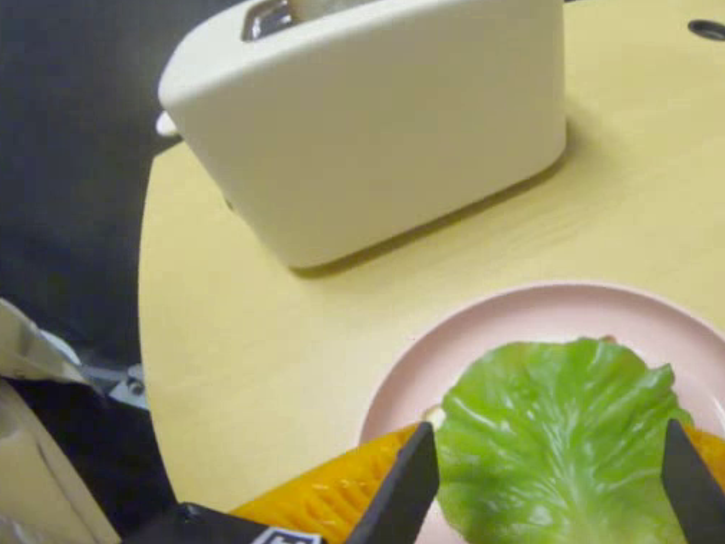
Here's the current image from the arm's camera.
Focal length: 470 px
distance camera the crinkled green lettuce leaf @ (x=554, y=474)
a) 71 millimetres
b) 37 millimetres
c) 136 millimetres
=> c)
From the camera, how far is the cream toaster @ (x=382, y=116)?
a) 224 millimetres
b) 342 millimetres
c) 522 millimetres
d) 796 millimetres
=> a)
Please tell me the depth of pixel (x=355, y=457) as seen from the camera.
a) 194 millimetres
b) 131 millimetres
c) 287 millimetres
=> b)
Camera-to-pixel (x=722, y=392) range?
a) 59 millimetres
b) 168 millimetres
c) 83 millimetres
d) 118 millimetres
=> b)
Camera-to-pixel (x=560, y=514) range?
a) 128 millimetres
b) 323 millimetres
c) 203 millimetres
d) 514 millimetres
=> a)
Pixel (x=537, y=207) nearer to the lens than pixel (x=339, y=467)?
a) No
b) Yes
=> a)
